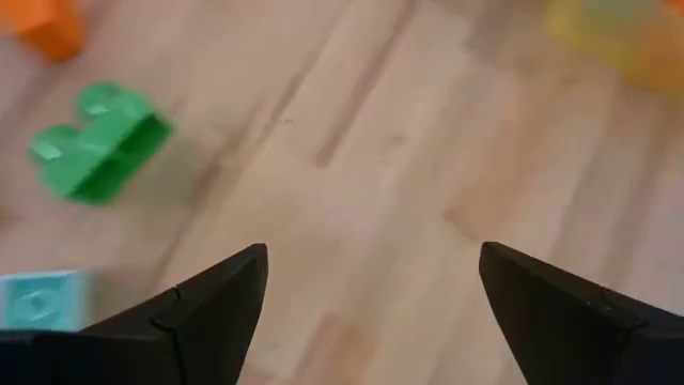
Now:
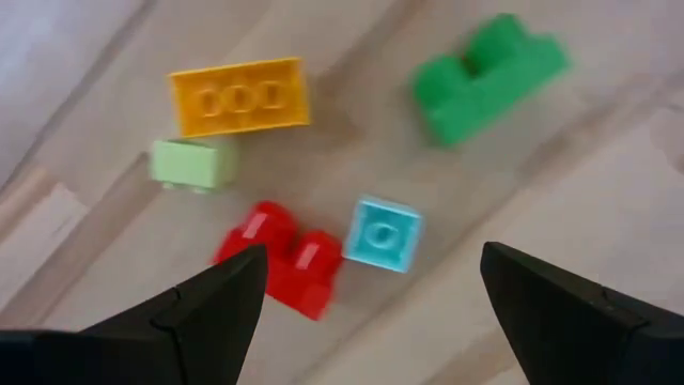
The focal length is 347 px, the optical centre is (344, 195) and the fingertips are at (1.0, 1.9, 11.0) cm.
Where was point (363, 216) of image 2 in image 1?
[6, 293]
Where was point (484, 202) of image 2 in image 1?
[164, 238]
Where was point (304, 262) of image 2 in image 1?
out of view
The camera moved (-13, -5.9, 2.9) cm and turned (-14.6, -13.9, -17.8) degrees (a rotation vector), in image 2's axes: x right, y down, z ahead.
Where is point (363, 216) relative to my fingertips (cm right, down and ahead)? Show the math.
In image 1: (6, 293)
Lens distortion: small
With the camera's turn undone = (6, 293) rotated by (14.6, 13.9, 17.8) degrees = (142, 118)
Disparity in x = 142 − 363 = -221 px
Pixels from centre = 142 − 344 = -202 px
Depth = (focal length × move right − pixels from centre × move ahead) / disparity = (347 × (-13) − (-202) × 2.9) / (-221) = (-4511 − (-585.8)) / (-221) = -3925.2 / (-221) = 17.8 cm
Right of the camera = (x − centre x) × depth / focal length = (363 − 344) × 17.8 / 347 = 1.0 cm
Down from the camera = (y − centre y) × depth / focal length = (216 − 195) × 17.8 / 347 = 1.1 cm
Offset = (right, down, depth) − fingertips = (1.0, 1.1, 17.8) − (1.0, 1.9, 11.0) = (0.0, -0.8, 6.8) cm
If I closed now, would that point be between the fingertips? no
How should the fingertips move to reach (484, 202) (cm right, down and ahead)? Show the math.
In image 1: (164, 238)
Lens distortion: small
With the camera's turn undone = (164, 238) rotated by (14.6, 13.9, 17.8) degrees = (267, 109)
Disparity in x = 267 − 484 = -217 px
Pixels from centre = 267 − 344 = -77 px
Depth = (focal length × move right − pixels from centre × move ahead) / disparity = (347 × (-13) − (-77) × 2.9) / (-217) = (-4511 − (-223.3)) / (-217) = -4287.7 / (-217) = 19.8 cm
Right of the camera = (x − centre x) × depth / focal length = (484 − 344) × 19.8 / 347 = 8.0 cm
Down from the camera = (y − centre y) × depth / focal length = (202 − 195) × 19.8 / 347 = 0.4 cm
Offset = (right, down, depth) − fingertips = (8.0, 0.4, 19.8) − (1.0, 1.9, 11.0) = (7.0, -1.5, 8.8) cm
If I closed now, would that point be between the fingertips? no
